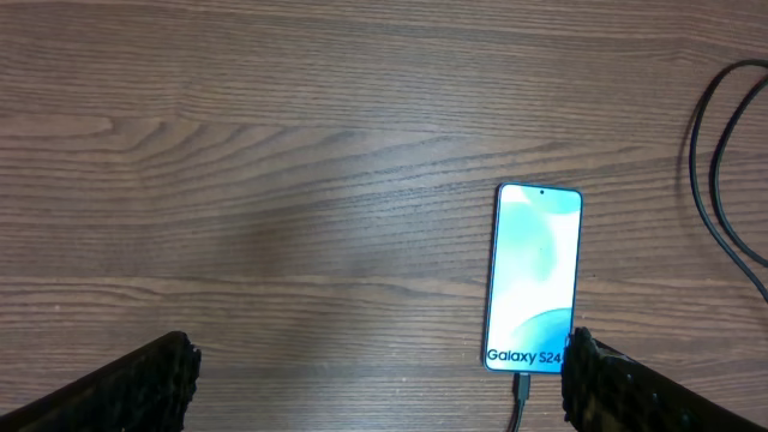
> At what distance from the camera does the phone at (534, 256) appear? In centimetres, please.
33.0
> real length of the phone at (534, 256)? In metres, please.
0.159
